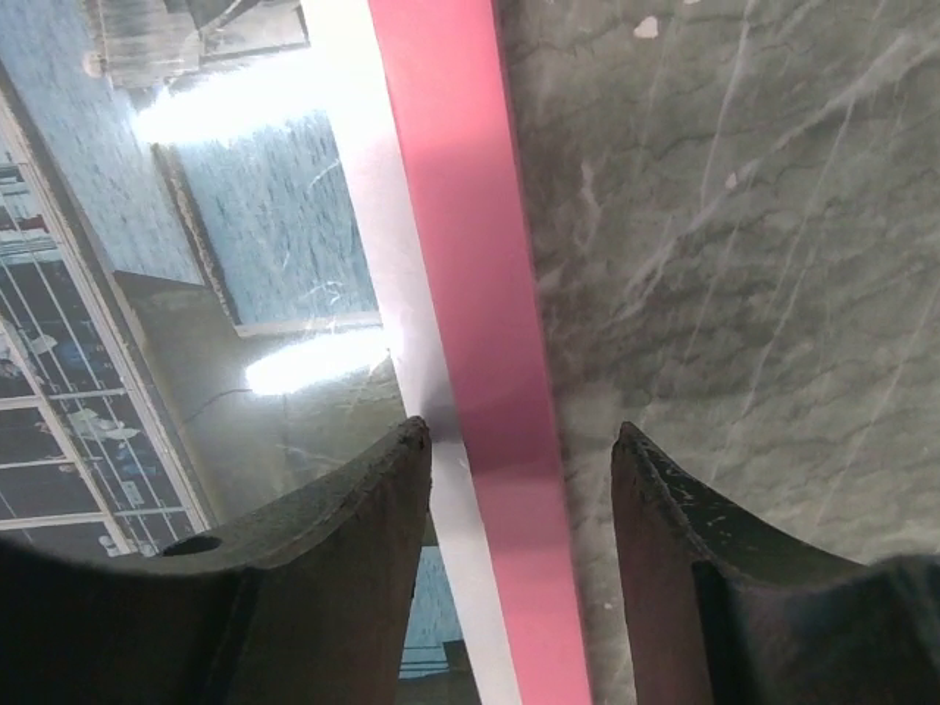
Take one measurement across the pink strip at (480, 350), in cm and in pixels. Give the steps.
Actual size ≈ 2.1 cm
Endpoints: (446, 358), (541, 338)
Apparent size = √((541 − 446)² + (358 − 338)²) = 97 px
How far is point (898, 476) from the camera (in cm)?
17.2
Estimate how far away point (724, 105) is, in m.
0.129
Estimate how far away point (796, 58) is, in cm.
12.5
